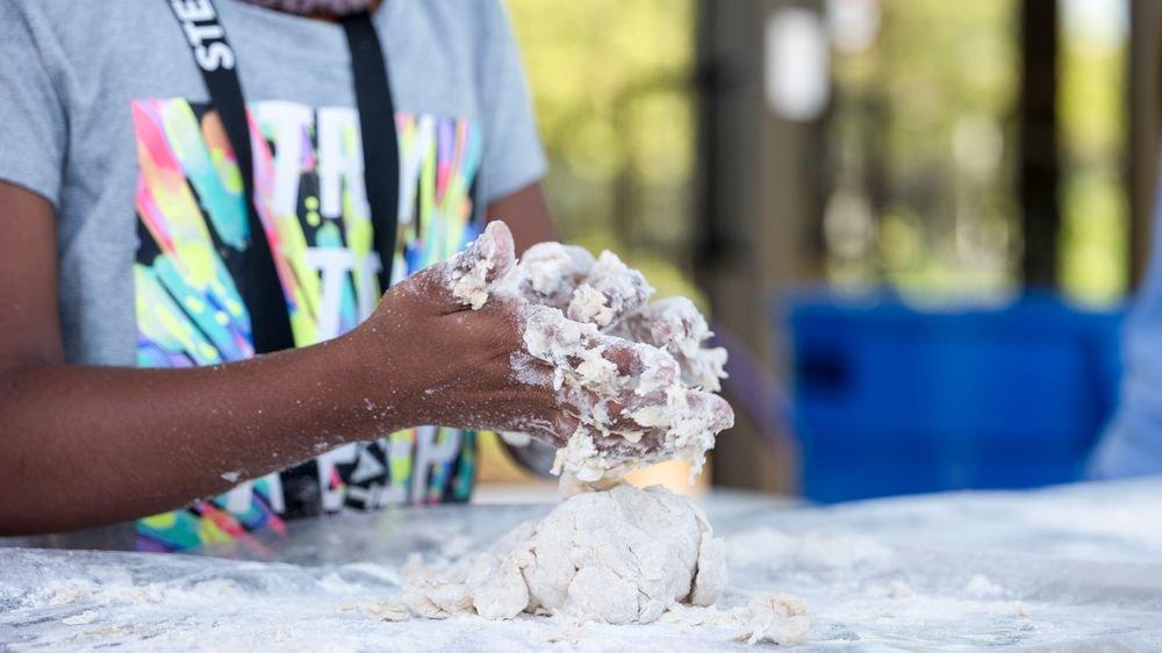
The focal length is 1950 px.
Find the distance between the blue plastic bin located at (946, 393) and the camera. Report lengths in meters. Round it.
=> I'd estimate 2.9 meters.
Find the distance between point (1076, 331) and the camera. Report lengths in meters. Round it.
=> I'd estimate 2.8 meters.
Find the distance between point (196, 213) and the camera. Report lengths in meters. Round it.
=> I'd estimate 1.5 meters.
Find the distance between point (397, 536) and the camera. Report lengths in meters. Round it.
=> I'd estimate 1.6 meters.
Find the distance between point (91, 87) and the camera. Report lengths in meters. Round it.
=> I'd estimate 1.5 meters.
